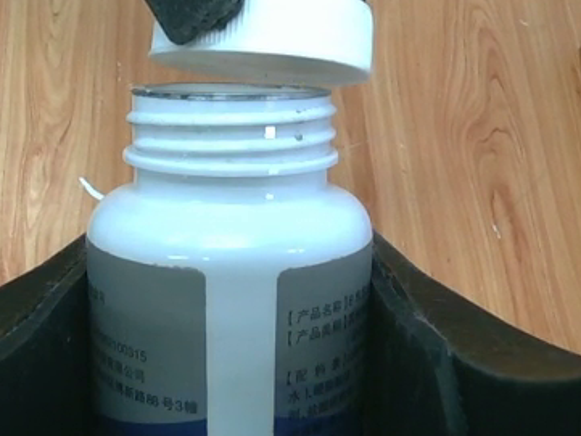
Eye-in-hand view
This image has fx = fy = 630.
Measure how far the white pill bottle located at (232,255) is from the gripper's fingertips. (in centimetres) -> About 6.0cm.
